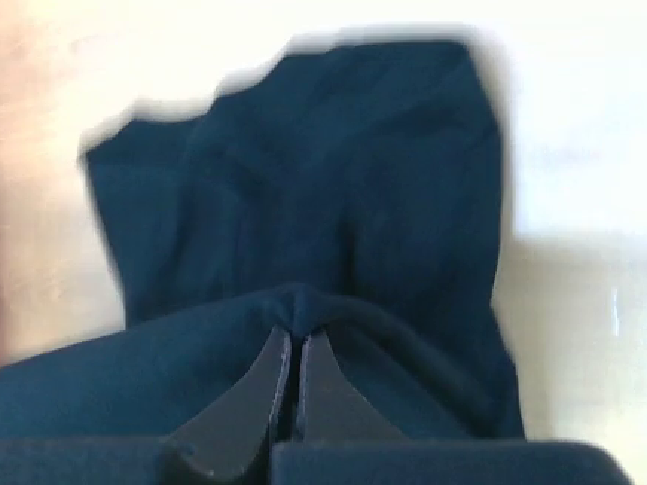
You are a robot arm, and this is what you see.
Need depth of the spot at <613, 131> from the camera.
~25.8cm

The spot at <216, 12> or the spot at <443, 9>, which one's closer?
The spot at <443, 9>

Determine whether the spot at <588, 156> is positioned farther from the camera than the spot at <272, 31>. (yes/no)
No

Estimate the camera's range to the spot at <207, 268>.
~34.2cm

